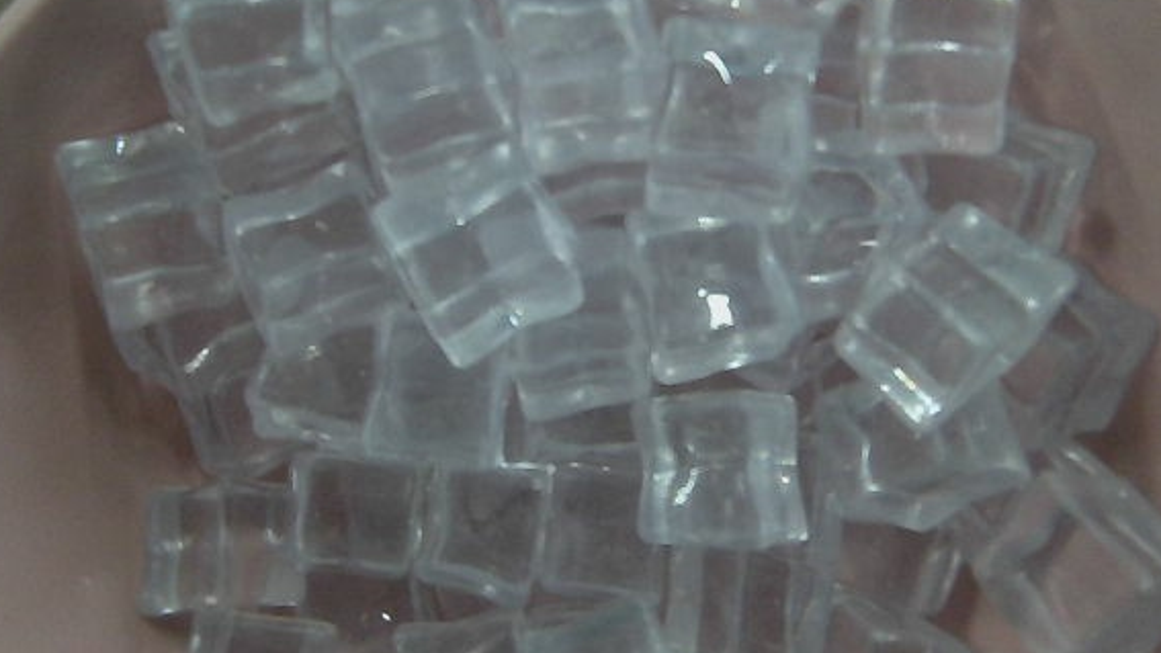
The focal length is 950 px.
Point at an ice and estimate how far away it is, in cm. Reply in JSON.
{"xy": [955, 310], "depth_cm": 13.7}
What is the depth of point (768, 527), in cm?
14.9
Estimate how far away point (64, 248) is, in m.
0.158
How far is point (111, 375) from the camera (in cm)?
16.9
